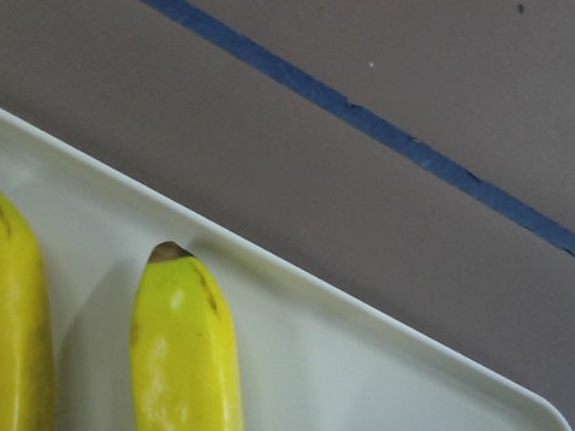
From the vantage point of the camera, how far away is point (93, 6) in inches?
8.81

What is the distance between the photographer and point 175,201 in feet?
0.717

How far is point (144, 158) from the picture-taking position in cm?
21.9

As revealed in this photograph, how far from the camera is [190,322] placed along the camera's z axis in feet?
0.601

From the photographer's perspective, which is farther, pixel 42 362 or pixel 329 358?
pixel 329 358

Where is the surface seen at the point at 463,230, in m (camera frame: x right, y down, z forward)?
(0.076, 0.006, 0.236)

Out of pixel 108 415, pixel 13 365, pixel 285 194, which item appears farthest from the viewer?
pixel 285 194

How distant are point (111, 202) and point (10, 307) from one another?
0.182 feet

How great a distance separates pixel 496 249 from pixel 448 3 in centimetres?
11.3

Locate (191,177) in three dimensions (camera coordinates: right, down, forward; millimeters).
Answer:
(-37, -15, 221)

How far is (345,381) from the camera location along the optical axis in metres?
0.217

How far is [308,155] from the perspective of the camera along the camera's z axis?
0.754ft

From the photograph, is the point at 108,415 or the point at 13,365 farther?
the point at 108,415

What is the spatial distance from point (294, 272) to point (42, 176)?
98mm

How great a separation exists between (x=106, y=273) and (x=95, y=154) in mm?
45

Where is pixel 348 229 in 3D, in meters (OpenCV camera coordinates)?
(0.025, 0.006, 0.228)

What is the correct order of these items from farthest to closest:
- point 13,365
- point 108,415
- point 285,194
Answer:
point 285,194 → point 108,415 → point 13,365

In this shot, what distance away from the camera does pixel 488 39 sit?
0.826 feet

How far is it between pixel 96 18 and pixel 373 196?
0.425 feet

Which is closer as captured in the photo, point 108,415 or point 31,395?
point 31,395

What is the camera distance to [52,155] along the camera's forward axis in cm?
20.8

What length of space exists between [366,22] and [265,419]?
0.169 m

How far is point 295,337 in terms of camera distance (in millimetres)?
216
